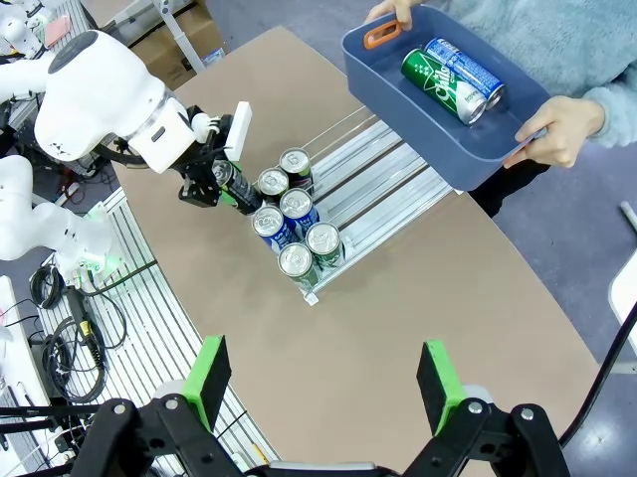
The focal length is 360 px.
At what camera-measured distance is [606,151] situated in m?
1.535

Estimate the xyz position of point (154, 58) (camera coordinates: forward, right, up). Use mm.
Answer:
(1659, -906, 1054)

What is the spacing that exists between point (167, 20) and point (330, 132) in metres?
1.338

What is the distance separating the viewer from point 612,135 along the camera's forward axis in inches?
15.34

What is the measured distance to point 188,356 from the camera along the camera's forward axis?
800mm

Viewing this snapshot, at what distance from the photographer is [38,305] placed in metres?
0.879

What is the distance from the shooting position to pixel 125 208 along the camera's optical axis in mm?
931

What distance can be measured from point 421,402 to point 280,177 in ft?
1.541

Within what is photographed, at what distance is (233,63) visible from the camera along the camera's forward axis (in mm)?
854

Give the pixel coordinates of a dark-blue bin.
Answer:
[398, 111]

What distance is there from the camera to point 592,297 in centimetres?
138.0

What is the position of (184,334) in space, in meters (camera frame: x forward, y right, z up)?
(0.815, -0.323, -0.212)

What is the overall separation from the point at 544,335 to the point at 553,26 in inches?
21.55

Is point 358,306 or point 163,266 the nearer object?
point 358,306

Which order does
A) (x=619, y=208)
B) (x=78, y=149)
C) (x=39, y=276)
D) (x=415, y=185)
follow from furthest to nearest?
(x=619, y=208), (x=39, y=276), (x=415, y=185), (x=78, y=149)

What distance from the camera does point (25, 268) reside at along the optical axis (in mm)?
1809

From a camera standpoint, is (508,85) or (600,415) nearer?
(508,85)

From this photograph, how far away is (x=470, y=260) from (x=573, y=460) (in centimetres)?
145.3
